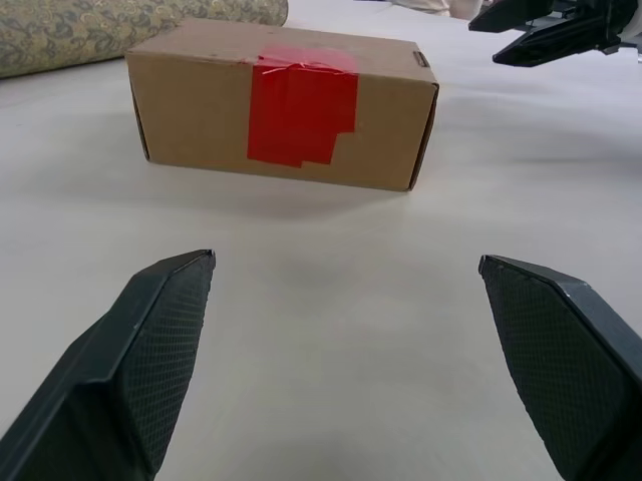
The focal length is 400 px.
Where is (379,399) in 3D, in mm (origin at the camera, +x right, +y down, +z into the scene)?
(17, 47, 116)

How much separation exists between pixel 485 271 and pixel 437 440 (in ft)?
0.158

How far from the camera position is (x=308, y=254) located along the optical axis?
16.9 cm

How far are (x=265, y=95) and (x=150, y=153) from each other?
76mm

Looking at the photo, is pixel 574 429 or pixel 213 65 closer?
pixel 574 429

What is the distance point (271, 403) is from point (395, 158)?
0.143m

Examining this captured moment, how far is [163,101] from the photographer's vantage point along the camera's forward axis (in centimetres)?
20.2

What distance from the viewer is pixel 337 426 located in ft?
0.355

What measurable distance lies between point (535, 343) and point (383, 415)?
52mm

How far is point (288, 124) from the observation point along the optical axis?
0.673 ft

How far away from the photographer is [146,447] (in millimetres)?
64

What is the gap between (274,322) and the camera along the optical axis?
0.137m

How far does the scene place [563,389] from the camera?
68mm

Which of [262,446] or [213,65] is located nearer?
[262,446]

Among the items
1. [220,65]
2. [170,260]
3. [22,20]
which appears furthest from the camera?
[22,20]

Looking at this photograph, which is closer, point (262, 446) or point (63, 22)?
point (262, 446)

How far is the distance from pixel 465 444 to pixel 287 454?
0.048 metres

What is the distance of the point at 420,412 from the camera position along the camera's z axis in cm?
11.3

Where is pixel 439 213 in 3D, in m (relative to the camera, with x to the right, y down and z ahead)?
(0.060, -0.014, 0.201)

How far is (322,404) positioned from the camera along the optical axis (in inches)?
4.47

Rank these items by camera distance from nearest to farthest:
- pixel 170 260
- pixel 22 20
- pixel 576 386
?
pixel 576 386 < pixel 170 260 < pixel 22 20

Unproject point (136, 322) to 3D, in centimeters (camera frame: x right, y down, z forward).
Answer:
(-2.9, 1.3, 6.3)

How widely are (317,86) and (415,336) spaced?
0.419ft
